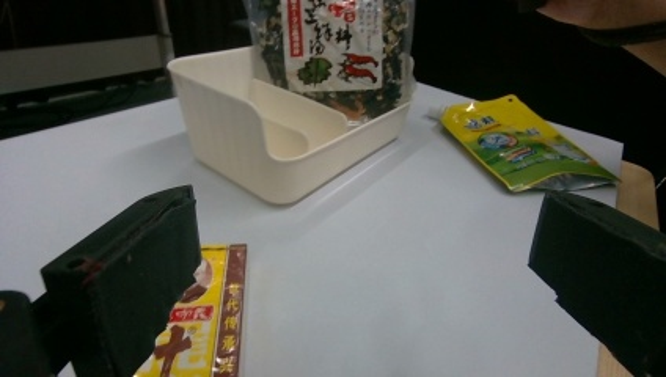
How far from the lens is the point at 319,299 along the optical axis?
0.709 ft

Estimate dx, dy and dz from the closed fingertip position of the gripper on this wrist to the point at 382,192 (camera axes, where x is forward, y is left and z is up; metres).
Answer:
(0.207, -0.037, 0.004)

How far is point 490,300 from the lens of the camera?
0.23 metres

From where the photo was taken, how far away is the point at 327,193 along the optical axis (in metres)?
0.31

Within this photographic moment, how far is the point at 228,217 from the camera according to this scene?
0.27 m

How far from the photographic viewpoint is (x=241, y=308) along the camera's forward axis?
0.18 m

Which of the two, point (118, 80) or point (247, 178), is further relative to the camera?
point (118, 80)

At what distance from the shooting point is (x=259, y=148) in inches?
9.92

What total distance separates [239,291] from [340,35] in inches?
10.28

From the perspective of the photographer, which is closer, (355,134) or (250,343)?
(250,343)

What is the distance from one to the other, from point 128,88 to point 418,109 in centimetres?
202.2

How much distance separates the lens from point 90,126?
37.0 cm

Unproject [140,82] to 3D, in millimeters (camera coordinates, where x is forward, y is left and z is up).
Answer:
(1985, 1129, 624)

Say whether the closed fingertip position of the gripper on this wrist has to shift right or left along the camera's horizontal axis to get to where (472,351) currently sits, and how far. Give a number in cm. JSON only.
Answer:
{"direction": "right", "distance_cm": 7.1}

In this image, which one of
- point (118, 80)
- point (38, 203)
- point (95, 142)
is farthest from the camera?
point (118, 80)

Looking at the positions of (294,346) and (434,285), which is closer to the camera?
(294,346)

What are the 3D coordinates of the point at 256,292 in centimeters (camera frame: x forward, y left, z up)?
(21.5, 4.8, -6.6)

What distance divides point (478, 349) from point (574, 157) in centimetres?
28.0

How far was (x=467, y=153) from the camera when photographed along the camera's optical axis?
402 mm

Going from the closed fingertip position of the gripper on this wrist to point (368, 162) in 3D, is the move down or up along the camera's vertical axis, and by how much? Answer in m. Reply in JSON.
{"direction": "up", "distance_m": 0.035}

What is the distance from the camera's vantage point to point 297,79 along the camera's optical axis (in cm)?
35.2

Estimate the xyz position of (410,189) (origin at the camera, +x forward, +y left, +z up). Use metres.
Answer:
(0.328, -0.075, 0.000)

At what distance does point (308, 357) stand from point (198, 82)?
0.21 metres

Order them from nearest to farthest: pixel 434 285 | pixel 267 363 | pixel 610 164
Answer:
pixel 267 363
pixel 434 285
pixel 610 164

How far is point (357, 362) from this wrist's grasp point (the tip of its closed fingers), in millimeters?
113

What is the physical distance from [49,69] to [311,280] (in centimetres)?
164.1

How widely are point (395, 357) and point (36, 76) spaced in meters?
1.71
